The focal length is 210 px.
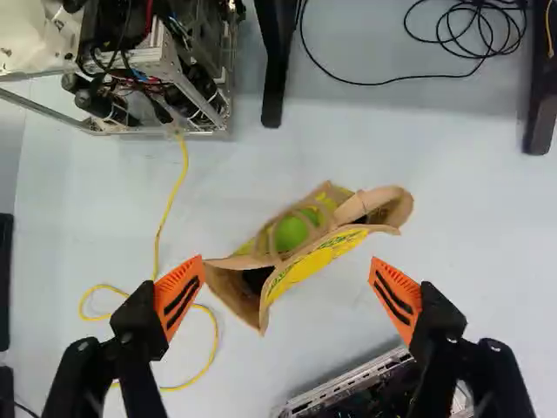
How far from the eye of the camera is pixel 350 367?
27.72 inches

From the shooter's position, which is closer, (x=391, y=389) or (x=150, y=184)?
(x=391, y=389)

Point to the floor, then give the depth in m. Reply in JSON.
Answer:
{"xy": [470, 243], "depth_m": 0.674}

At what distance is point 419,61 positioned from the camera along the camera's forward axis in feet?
2.26

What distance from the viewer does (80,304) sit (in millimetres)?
792

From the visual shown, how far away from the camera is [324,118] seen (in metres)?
0.71

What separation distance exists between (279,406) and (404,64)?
1249 millimetres

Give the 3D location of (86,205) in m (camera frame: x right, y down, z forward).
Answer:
(-0.769, -0.047, 0.791)

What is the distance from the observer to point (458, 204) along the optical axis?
67.8 cm

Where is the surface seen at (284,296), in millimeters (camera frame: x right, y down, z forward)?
(-7, 275, 724)

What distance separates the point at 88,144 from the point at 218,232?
0.62m

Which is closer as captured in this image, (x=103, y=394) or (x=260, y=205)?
(x=103, y=394)

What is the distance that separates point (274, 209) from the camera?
0.73m

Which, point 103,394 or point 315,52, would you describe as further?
point 315,52

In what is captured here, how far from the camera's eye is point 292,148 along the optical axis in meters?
0.72

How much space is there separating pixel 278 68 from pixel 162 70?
0.43 meters

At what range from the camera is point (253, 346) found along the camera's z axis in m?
0.73

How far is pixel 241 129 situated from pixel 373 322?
0.81 metres
